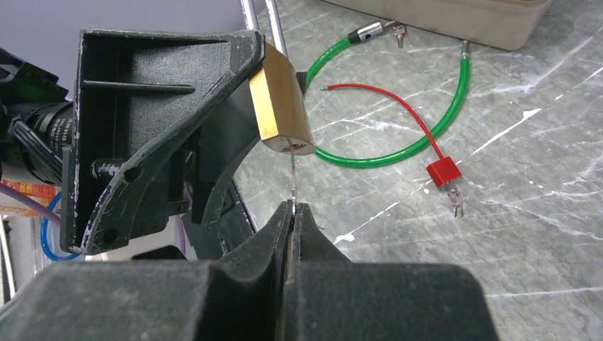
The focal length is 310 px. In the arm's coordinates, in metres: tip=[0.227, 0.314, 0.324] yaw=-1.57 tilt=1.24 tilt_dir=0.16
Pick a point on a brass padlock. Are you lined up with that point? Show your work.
Brass padlock: pixel (283, 124)
Where the gripper would land if it went straight down: (400, 252)
Error right in the picture ≈ 0.008 m (measured in the arm's xy plane; from this camera angle, the point appears left of the landing spot)
Error up in the picture ≈ 0.029 m
Picture right, in the arm's axes = (cos(yaw), sin(yaw)) = (cos(-1.57), sin(-1.57)) = (0.001, -1.000)
Picture up, in the arm's axes = (-sin(yaw), cos(yaw)) = (1.000, 0.001)
Move = error right × picture right + error up × picture up = 0.008 × (0.001, -1.000) + 0.029 × (1.000, 0.001) = (0.029, -0.008) m
New position = tip + move = (0.227, 0.314) + (0.029, -0.008) = (0.256, 0.306) m
Length of the move = √(0.029² + (-0.008)²) = 0.030 m
Lined up (within 0.02 m)? 0.030 ≥ 0.02, so no
